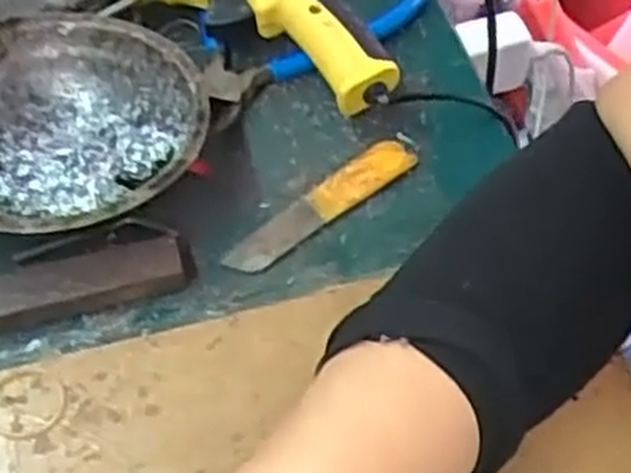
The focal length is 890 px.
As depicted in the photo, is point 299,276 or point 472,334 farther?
point 299,276

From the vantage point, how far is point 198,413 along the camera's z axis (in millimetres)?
347

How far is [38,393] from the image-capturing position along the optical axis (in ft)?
1.161

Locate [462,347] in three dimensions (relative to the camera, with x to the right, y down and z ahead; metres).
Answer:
(0.046, 0.034, 0.272)

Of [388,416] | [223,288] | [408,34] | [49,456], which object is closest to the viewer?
[388,416]

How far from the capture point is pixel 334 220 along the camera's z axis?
0.402m

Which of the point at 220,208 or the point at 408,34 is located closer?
the point at 220,208

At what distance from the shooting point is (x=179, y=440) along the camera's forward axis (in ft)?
1.123

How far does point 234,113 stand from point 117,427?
0.162 meters

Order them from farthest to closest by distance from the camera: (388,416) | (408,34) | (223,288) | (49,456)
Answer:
(408,34) > (223,288) > (49,456) > (388,416)

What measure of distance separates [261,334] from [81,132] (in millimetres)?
137

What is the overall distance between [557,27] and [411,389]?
774mm

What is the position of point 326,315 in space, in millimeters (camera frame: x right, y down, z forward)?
(5, 33, 372)

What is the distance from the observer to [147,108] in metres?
0.430

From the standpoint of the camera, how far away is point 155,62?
16.61 inches

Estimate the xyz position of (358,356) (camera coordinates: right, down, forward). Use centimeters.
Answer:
(1.4, 3.8, 28.2)

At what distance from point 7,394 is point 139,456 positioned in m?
0.059

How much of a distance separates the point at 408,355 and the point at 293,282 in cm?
11.6

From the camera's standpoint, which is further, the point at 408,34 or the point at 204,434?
the point at 408,34

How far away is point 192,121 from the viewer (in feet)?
1.296

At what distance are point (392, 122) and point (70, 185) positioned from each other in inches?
6.10

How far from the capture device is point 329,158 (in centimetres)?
42.5

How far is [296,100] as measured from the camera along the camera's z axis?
1.473 feet
